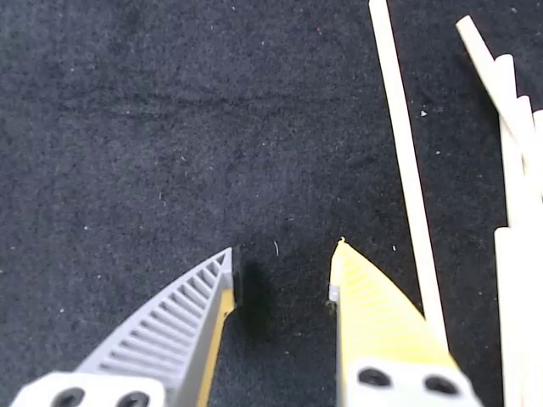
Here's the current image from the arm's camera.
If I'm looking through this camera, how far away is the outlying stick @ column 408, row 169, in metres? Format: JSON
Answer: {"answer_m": 0.142}
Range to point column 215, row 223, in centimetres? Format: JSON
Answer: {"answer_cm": 13.8}
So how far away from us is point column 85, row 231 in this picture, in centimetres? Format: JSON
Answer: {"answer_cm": 13.7}
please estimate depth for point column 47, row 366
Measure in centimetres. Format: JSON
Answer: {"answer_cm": 13.2}
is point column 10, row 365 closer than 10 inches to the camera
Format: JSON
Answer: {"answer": true}
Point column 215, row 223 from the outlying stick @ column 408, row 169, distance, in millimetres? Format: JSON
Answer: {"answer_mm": 74}
